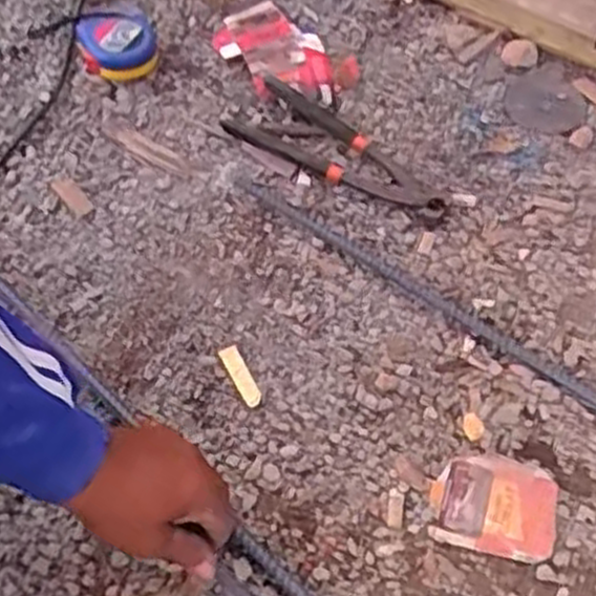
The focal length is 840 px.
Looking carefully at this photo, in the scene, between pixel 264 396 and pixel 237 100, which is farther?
pixel 237 100

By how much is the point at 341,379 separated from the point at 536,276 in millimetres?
189

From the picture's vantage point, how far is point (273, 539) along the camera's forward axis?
614 millimetres

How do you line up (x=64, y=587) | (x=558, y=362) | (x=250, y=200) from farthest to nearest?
1. (x=250, y=200)
2. (x=558, y=362)
3. (x=64, y=587)

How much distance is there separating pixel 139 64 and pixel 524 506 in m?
0.513

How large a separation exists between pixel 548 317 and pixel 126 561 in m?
0.378

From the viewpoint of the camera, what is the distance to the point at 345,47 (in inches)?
31.77

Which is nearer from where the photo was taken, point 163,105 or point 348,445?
point 348,445

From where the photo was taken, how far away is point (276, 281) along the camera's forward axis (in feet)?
2.333

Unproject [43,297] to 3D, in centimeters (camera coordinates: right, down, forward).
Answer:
(-21.1, 0.0, 70.7)

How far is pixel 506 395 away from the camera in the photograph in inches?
25.62

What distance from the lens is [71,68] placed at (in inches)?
31.91

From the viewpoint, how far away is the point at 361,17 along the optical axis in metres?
0.816

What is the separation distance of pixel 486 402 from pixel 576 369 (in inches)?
3.04

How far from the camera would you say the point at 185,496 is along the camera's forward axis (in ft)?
1.749

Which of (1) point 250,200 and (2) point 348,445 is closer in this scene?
(2) point 348,445

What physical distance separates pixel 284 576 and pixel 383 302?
231 mm

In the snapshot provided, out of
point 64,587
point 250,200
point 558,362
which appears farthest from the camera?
point 250,200

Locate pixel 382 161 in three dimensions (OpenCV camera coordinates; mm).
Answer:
(75, -122, 748)

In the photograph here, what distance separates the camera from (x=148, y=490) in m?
0.523

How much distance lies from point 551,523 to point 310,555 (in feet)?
0.580

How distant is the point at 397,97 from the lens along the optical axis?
78.3 centimetres

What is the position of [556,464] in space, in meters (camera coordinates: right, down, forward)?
(0.195, 0.126, 0.629)
